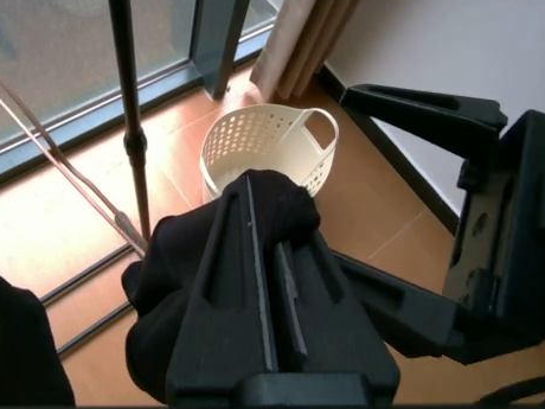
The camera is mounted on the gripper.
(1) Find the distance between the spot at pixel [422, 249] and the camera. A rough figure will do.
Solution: 1.58 m
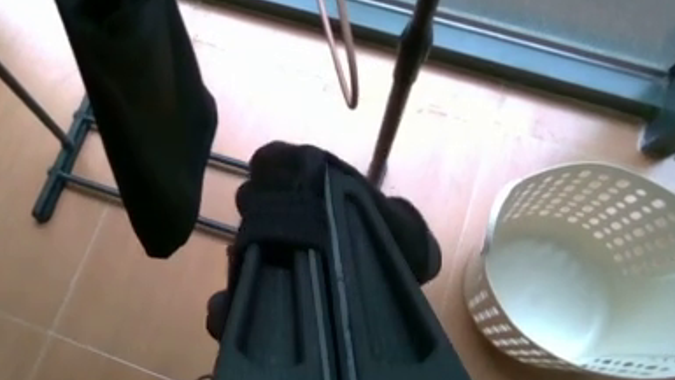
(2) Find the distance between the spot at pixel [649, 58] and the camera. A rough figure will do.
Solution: 1.43 m
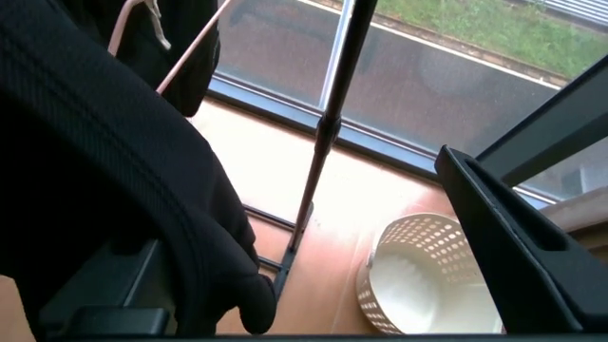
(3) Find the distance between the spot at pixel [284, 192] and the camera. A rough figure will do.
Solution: 1.26 m
